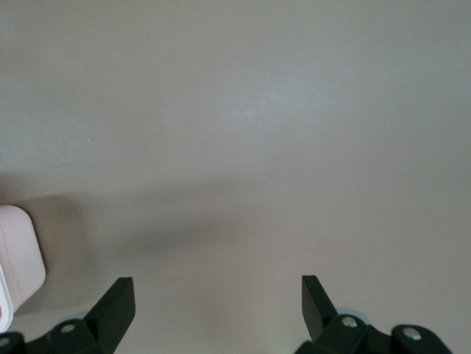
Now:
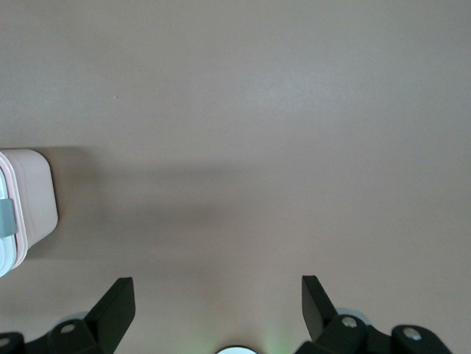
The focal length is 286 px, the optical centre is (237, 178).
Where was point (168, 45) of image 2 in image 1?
[137, 80]
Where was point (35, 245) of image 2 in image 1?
[23, 306]
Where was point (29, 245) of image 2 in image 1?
[15, 307]
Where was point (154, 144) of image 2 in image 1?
[137, 181]
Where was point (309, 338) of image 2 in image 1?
on the gripper
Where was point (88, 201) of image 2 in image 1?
[76, 249]
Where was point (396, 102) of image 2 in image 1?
[372, 105]
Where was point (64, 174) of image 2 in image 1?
[47, 224]
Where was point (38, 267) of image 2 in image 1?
[30, 326]
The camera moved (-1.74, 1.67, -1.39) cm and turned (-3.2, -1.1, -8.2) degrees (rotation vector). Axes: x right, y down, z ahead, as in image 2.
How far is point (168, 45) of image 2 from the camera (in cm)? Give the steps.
In image 1: (137, 80)
Lens distortion: small
With the camera's turn undone = (137, 80) rotated by (3.2, 1.1, 8.2) degrees = (157, 49)
Disparity in x = 157 − 168 = -11 px
Pixels from centre = 157 − 237 = -80 px
Depth = (focal length × move right − pixels from centre × move ahead) ÷ disparity = (286 × (-1.74) − (-80) × (-1.39)) ÷ (-11) = (-497.64 − 111.2) ÷ (-11) = -608.84 ÷ (-11) = 55.3 cm
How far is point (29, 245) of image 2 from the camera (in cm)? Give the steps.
In image 1: (15, 307)
Lens distortion: small
With the camera's turn undone = (15, 307) rotated by (3.2, 1.1, 8.2) degrees = (14, 255)
Disparity in x = 14 − 29 = -15 px
Pixels from centre = 14 − 237 = -223 px
Depth = (focal length × move right − pixels from centre × move ahead) ÷ disparity = (286 × (-1.74) − (-223) × (-1.39)) ÷ (-15) = (-497.64 − 309.97) ÷ (-15) = -807.61 ÷ (-15) = 53.8 cm
